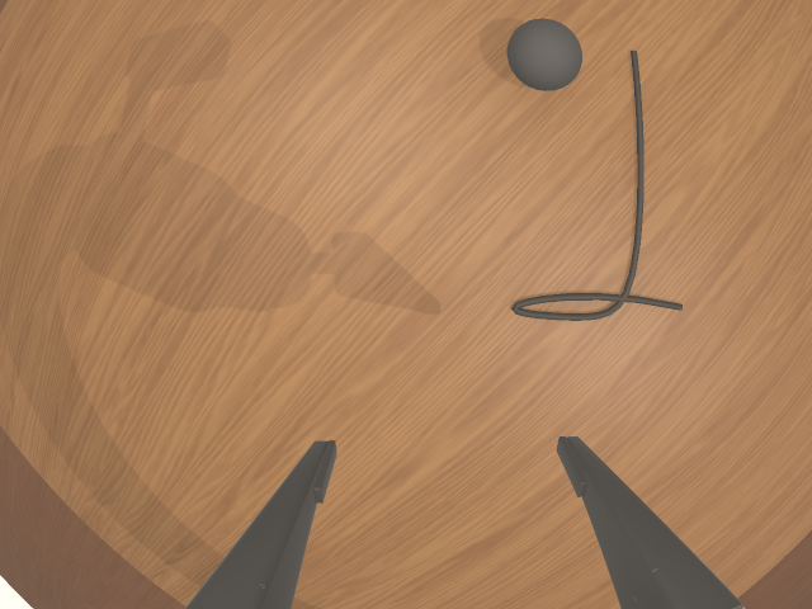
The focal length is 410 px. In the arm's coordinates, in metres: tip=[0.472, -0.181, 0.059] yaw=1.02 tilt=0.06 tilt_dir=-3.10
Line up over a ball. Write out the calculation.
Ball: at (544, 55)
Going straight down, the gripper lands at: (443, 353)
Offset right in the image ≈ 0.048 m
Offset up in the image ≈ 0.160 m
Image right, in the arm's axes = (cos(yaw), sin(yaw)) = (cos(1.02), sin(1.02)) = (0.523, 0.852)
Image up, in the arm's axes = (-sin(yaw), cos(yaw)) = (-0.852, 0.523)
Move = offset right · image right + offset up · image up = 0.048 · (0.523, 0.852) + 0.160 · (-0.852, 0.523) = (-0.111, 0.125) m
New position = tip + move = (0.472, -0.181) + (-0.111, 0.125) = (0.361, -0.056) m
Length of the move = √((-0.111)² + 0.125²) = 0.167 m
Lined up already (within 0.02 m)? 0.167 ≥ 0.02, so no
